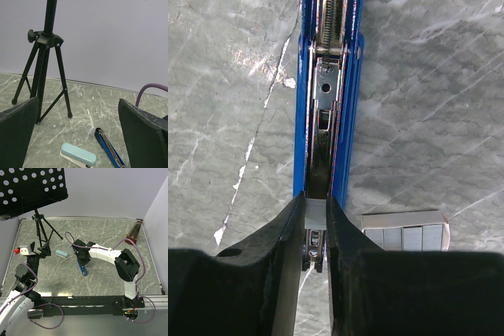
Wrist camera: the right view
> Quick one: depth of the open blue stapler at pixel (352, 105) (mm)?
136mm.
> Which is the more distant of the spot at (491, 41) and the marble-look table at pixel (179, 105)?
The marble-look table at pixel (179, 105).
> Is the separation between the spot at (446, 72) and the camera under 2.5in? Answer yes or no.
No.
